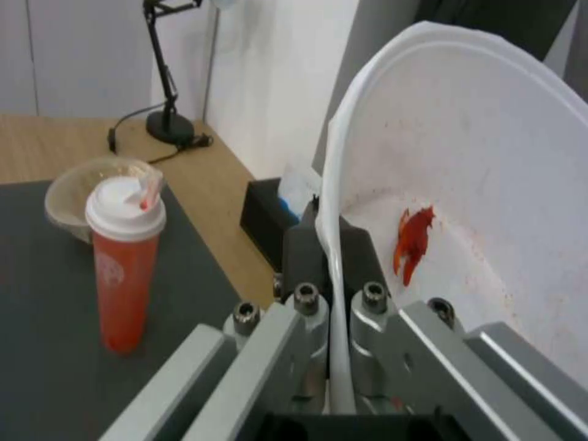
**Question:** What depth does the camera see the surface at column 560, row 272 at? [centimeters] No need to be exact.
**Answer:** about 18 centimeters

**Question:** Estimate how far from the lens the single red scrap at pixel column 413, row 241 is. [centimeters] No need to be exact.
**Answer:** about 19 centimeters

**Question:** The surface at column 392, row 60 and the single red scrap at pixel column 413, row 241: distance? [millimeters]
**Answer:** about 85 millimeters

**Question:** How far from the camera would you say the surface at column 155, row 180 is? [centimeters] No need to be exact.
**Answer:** about 37 centimeters

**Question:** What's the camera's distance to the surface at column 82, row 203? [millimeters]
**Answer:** about 565 millimeters

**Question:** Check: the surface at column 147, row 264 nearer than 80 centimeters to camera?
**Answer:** yes

